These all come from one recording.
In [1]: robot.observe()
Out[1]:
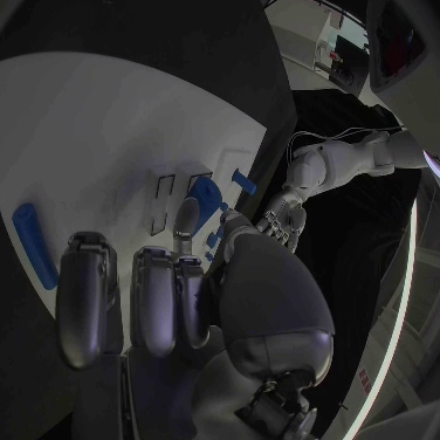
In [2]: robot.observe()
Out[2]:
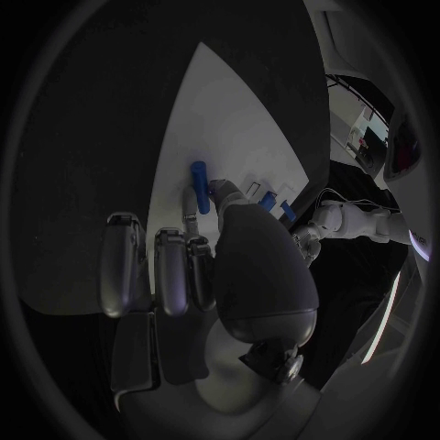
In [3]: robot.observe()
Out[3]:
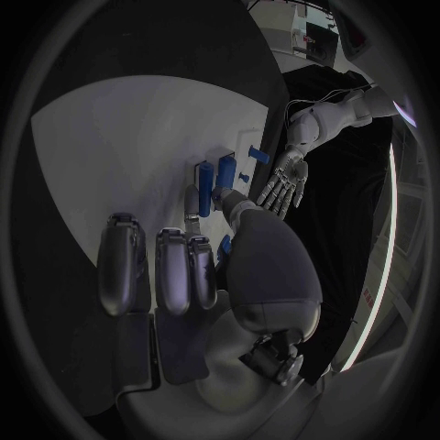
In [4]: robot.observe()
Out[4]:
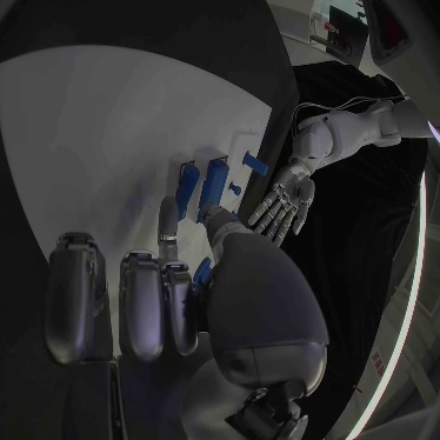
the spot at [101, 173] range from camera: 91 mm
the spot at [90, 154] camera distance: 78 mm
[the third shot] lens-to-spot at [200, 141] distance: 139 mm
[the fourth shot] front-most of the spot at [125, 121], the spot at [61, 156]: The spot at [61, 156]
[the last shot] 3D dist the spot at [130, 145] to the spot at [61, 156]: 50 mm
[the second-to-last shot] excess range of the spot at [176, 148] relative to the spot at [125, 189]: 28 mm
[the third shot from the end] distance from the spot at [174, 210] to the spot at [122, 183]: 68 mm
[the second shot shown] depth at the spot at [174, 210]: 151 mm
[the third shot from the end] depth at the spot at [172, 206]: 146 mm
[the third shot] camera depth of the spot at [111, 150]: 66 mm
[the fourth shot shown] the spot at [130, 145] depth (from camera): 103 mm
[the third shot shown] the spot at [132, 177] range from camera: 90 mm
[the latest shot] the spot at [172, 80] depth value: 109 mm
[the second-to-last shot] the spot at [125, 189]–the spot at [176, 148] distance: 60 mm
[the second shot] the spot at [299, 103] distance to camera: 124 mm
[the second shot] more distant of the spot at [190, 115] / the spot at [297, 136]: The spot at [297, 136]
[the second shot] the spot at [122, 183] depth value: 103 mm
